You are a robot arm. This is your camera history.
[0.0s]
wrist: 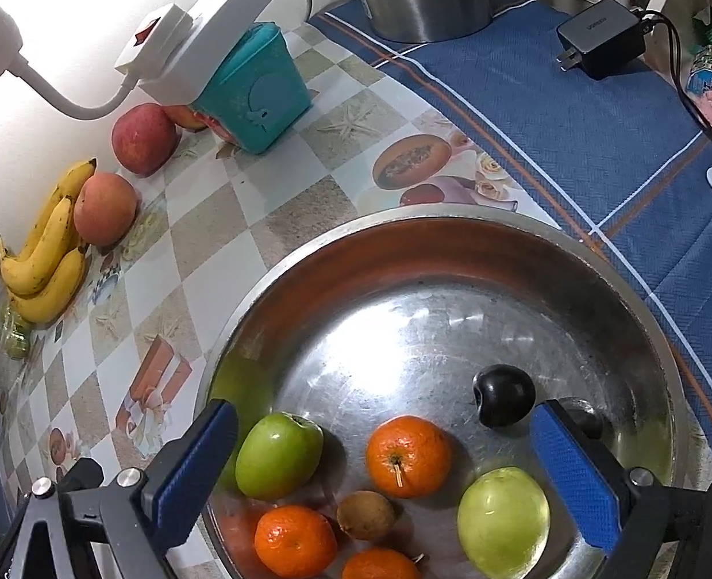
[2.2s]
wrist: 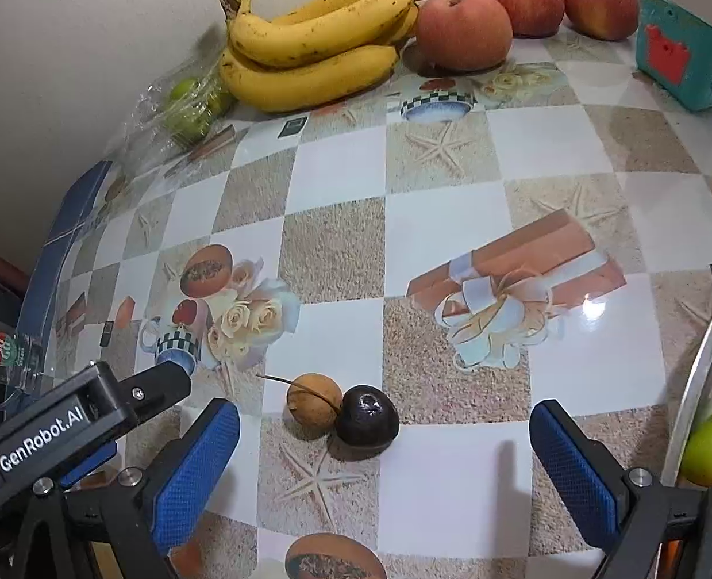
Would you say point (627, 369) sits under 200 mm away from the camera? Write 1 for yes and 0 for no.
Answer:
1
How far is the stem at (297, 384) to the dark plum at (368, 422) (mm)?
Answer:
33
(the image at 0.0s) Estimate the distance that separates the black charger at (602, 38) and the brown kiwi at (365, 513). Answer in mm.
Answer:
330
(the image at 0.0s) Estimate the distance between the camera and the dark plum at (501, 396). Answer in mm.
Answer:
131
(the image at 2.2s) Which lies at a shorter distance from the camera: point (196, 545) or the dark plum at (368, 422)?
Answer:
dark plum at (368, 422)
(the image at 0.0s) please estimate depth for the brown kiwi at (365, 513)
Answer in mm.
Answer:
131
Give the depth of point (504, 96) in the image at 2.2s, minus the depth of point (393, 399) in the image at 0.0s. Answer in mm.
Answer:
27
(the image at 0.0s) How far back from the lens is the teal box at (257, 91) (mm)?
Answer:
217
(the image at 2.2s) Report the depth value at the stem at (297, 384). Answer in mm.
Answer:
142
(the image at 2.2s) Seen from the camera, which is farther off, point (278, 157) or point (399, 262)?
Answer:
point (278, 157)
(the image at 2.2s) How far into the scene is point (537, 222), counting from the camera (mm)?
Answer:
156
